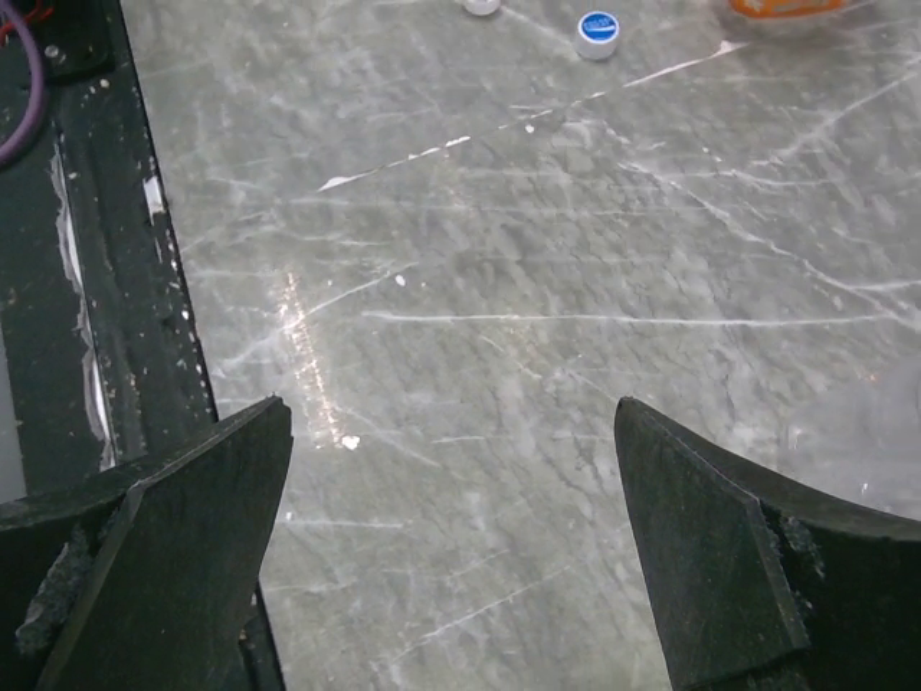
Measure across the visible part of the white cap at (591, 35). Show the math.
Real size ≈ 2.8 cm
Opposite edges: (577, 35), (618, 35)
Size in the image = 618 - 577 = 41 px
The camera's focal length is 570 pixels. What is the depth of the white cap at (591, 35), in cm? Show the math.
Distance = focal length * real size / size in the image = 570 * 2.8 / 41 = 38.9 cm
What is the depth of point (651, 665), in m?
0.30
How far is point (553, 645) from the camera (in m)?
0.30
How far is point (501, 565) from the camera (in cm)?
31.6
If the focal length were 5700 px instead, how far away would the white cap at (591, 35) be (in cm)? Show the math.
Distance = focal length * real size / size in the image = 5700 * 2.8 / 41 = 389.3 cm
